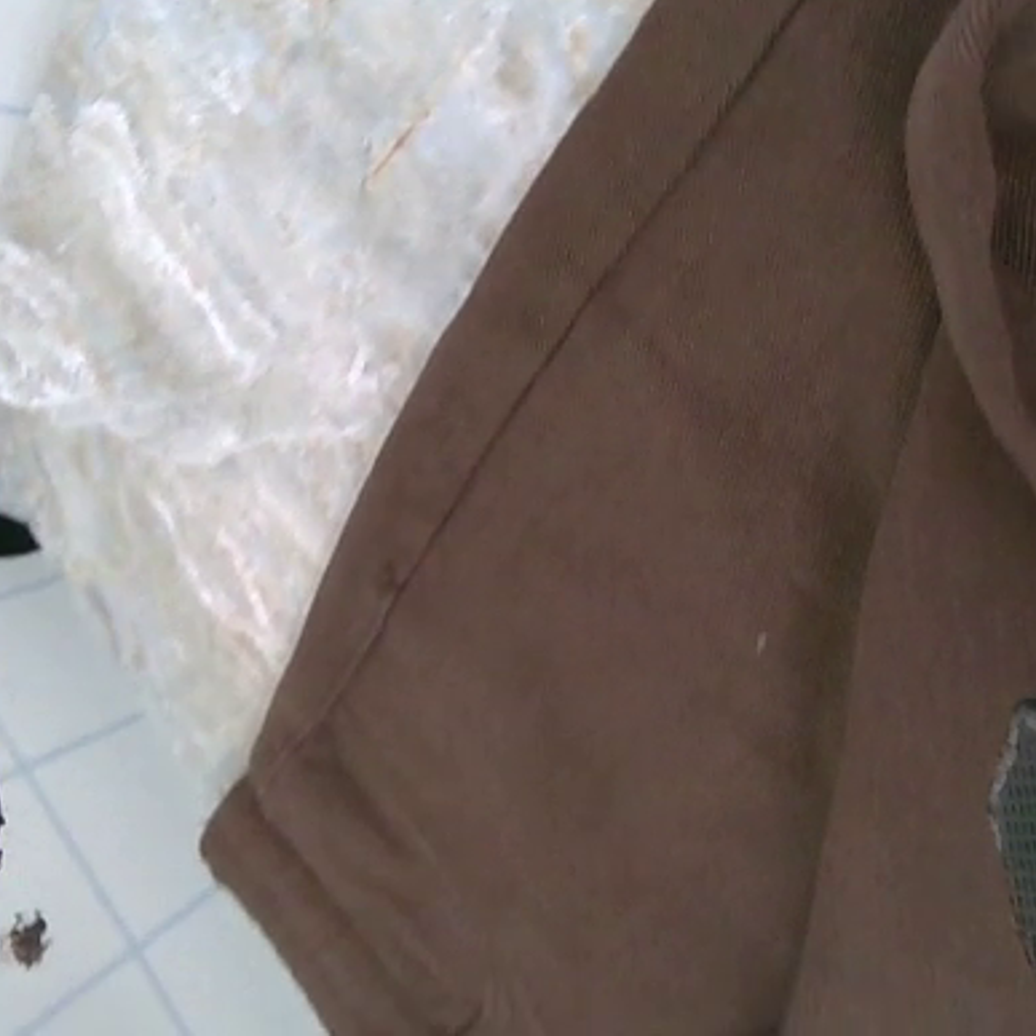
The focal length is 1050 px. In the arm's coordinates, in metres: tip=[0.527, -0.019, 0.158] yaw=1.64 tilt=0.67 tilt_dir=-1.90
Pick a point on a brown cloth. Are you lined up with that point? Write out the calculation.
Brown cloth: pixel (874, 400)
Going straight down, the gripper lands at: (904, 443)
Gap right in the image ≈ -0.010 m
Gap up in the image ≈ 0.005 m
Image right, in the arm's axes = (cos(yaw), sin(yaw)) = (cos(1.64), sin(1.64)) = (-0.069, 0.998)
Image up, in the arm's axes = (-sin(yaw), cos(yaw)) = (-0.998, -0.069)
Move = gap right × image right + gap up × image up = -0.010 × (-0.069, 0.998) + 0.005 × (-0.998, -0.069) = (-0.004, -0.010) m
Goal = tip + move = (0.527, -0.019) + (-0.004, -0.010) = (0.523, -0.029) m
Length of the move = √((-0.004)² + (-0.010)²) = 0.011 m
Lined up (within 0.02 m)? 0.011 < 0.02, so yes
